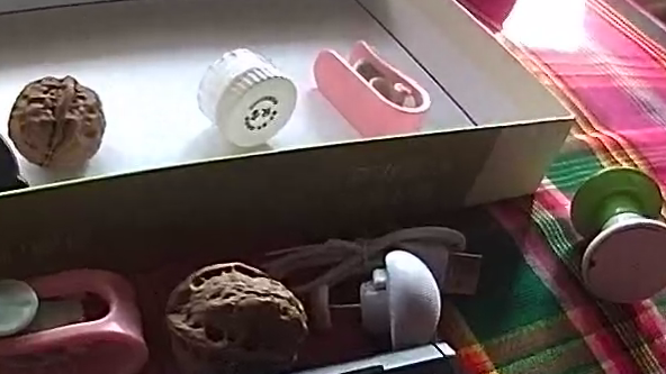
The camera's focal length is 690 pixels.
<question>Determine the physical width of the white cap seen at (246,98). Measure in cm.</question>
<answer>About 3 cm, judging by the image.</answer>
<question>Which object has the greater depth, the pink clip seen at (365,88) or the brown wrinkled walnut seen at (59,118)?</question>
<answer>It would be the pink clip.</answer>
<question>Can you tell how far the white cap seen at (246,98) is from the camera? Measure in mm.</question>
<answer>201 mm from the camera.</answer>
